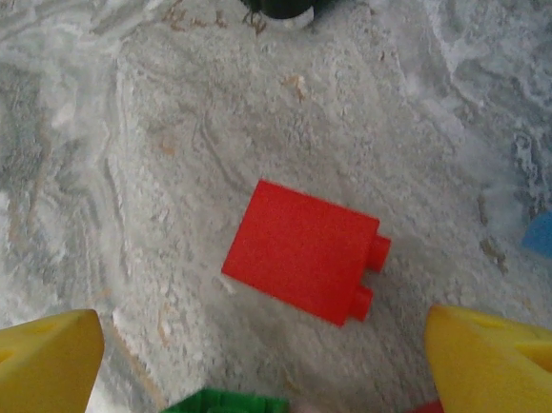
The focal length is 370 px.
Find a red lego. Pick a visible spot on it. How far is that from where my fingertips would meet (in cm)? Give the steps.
Where the fingertips would meet: at (263, 325), depth ≈ 9.3 cm
Red lego: at (303, 248), depth ≈ 10.7 cm
Ahead = object depth − fingertip depth = 10.7 − 9.3 = 1.4 cm
Right of the fingertips ≈ 1.2 cm
Down from the fingertips ≈ -1.7 cm
Straight-line distance = √(ahead² + right² + down²) = √(1.4² + 1.2² + (-1.7)²) = 2.5 cm
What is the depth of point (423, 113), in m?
0.14
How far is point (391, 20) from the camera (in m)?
0.16
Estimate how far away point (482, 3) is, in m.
0.15
